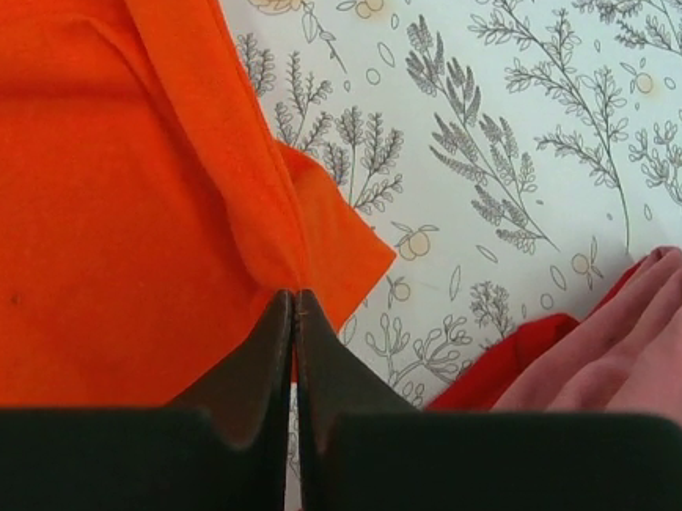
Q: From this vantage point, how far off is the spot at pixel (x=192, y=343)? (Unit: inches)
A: 8.5 inches
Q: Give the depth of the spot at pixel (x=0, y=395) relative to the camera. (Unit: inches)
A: 7.7 inches
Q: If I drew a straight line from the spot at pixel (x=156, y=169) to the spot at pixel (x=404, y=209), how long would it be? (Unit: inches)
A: 3.8 inches
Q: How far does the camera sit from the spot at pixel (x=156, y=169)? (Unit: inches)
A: 8.5 inches
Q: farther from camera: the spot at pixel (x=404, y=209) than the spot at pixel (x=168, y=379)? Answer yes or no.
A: yes
